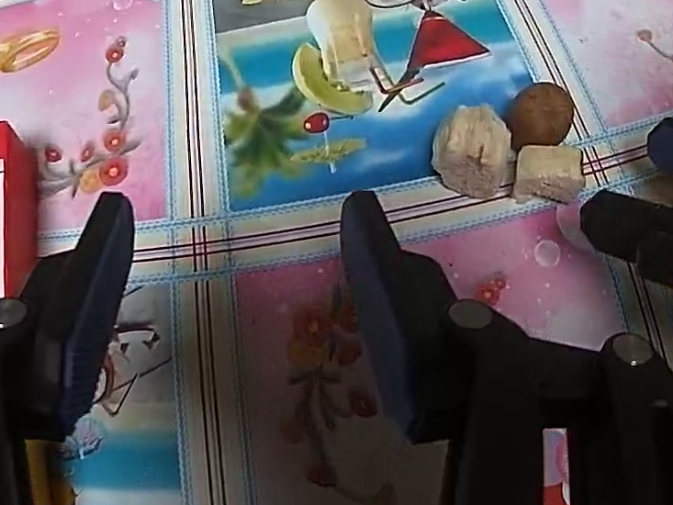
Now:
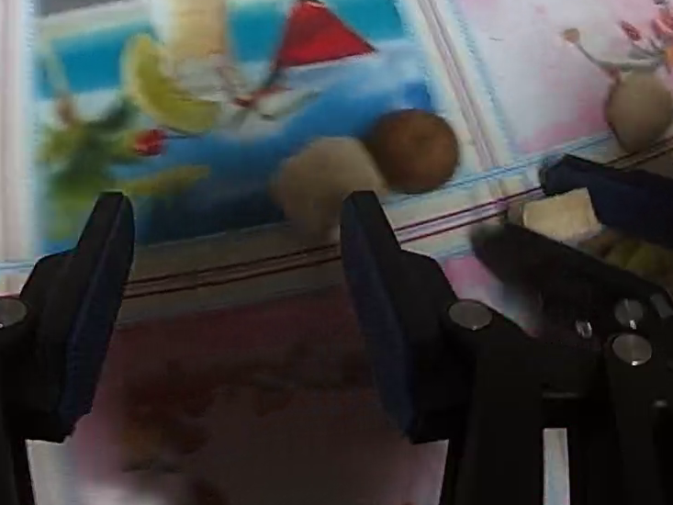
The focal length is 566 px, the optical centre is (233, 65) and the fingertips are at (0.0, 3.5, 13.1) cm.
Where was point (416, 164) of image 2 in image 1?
[544, 127]
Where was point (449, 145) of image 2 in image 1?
[568, 112]
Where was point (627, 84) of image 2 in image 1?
out of view
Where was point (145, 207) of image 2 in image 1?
[312, 171]
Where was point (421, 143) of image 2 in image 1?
[550, 110]
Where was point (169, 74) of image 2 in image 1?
[329, 73]
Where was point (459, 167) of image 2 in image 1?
[569, 132]
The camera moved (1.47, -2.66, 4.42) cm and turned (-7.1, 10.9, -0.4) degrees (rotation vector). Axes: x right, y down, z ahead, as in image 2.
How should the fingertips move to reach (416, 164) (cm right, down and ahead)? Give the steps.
In image 1: (544, 127)
Lens distortion: significant, but it mostly cancels in the depth
Without the rotation = (544, 127) rotated by (7.1, -10.9, 0.4) degrees = (414, 56)
Shift in y = 56 − 164 = -108 px
Pixels from centre = 56 − 65 = -9 px
Depth = (focal length × move down − pixels from centre × move ahead) ÷ shift = (566 × (-2.66) − (-9) × 4.42) ÷ (-108) = (-1505.56 − (-39.78)) ÷ (-108) = -1465.78 ÷ (-108) = 13.6 cm
Right of the camera ≈ 4.6 cm
Down from the camera ≈ 2.5 cm
Offset = (right, down, depth) − fingertips = (4.6, 2.5, 13.6) − (0.0, 3.5, 13.1) = (4.6, -1.0, 0.5) cm
Between the fingers? maybe
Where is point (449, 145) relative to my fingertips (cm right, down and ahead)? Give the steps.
In image 1: (568, 112)
Lens distortion: significant, but it mostly cancels in the depth
Without the rotation = (568, 112) rotated by (7.1, -10.9, 0.4) degrees = (435, 42)
Shift in y = 42 − 145 = -103 px
Pixels from centre = 42 − 65 = -23 px
Depth = (focal length × move down − pixels from centre × move ahead) ÷ shift = (566 × (-2.66) − (-23) × 4.42) ÷ (-103) = (-1505.56 − (-101.66)) ÷ (-103) = -1403.9 ÷ (-103) = 13.6 cm
Right of the camera ≈ 5.6 cm
Down from the camera ≈ 2.1 cm
Offset = (right, down, depth) − fingertips = (5.6, 2.1, 13.6) − (0.0, 3.5, 13.1) = (5.6, -1.4, 0.5) cm
Between the fingers? no
